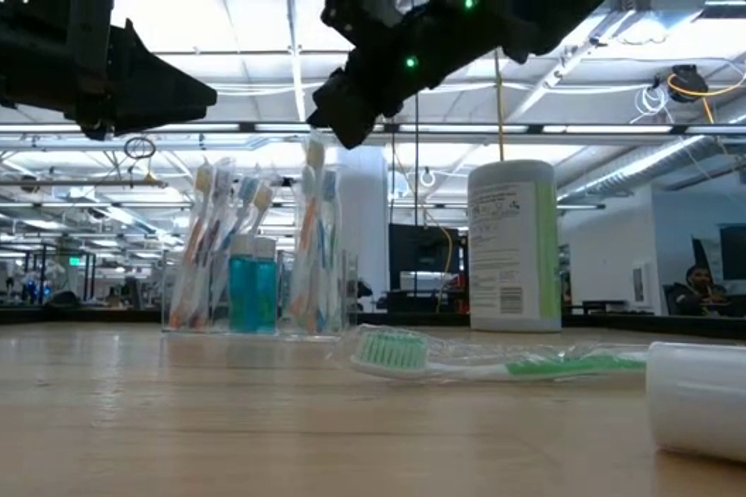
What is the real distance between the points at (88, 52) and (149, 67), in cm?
7.1
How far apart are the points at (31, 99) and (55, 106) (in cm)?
1.5
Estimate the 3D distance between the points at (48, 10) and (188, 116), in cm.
11.7
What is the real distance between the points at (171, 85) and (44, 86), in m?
0.082
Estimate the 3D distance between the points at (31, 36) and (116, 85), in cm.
6.7
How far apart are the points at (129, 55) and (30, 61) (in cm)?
6.2
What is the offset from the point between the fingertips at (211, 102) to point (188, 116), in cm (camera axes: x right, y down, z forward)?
-2.2, 0.8, 1.3
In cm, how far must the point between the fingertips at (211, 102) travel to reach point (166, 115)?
4.1
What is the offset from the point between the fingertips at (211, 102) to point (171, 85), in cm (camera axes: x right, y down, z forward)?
-1.8, 0.2, -4.3
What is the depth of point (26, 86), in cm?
30.8
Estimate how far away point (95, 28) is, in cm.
25.6
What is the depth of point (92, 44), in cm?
25.6
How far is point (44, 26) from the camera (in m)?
0.310
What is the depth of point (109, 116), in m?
0.372
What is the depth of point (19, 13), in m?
0.301
